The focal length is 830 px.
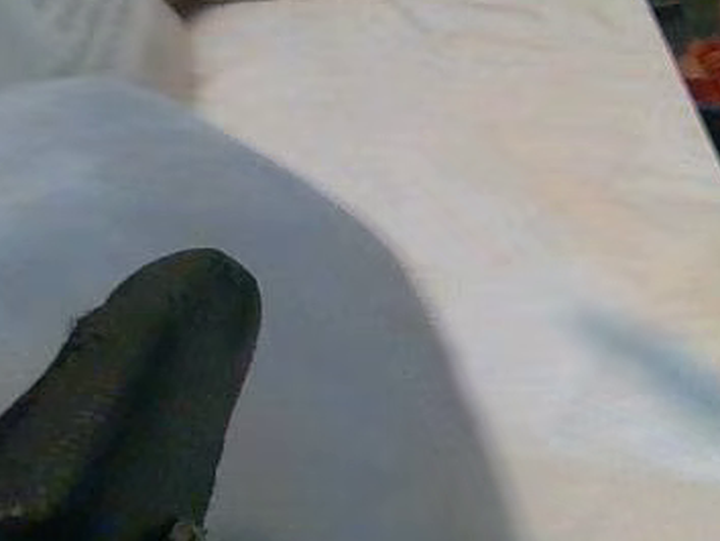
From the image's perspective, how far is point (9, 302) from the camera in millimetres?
200

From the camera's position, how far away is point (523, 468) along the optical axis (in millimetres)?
384

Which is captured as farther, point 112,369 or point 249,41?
point 249,41

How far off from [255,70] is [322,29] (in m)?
0.119

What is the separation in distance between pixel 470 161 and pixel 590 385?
10.60 inches

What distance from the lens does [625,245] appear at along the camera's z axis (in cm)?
52.1

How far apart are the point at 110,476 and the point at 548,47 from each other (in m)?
0.816

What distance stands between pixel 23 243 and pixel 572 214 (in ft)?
1.349

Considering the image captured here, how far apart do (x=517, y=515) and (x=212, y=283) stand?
300 millimetres

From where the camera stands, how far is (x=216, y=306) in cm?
9.6

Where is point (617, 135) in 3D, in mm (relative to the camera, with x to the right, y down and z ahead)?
(206, -108, 645)

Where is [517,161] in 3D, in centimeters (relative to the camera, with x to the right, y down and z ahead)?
(12.3, -8.4, 63.4)

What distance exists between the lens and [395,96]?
77.8cm

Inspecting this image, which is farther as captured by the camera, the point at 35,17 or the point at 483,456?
the point at 35,17

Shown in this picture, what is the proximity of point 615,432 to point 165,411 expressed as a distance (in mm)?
350

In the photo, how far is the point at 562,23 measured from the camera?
868 mm

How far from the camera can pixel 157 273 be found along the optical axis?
0.307 feet

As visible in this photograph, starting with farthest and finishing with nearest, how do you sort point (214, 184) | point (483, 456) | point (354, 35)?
point (354, 35), point (483, 456), point (214, 184)

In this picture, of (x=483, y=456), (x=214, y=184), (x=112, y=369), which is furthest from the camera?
(x=483, y=456)

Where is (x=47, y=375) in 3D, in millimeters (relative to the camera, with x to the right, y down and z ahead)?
(-27, 9, 75)

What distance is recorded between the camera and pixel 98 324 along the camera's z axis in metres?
0.082

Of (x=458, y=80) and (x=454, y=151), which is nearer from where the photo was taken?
(x=454, y=151)

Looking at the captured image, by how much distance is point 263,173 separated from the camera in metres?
0.316
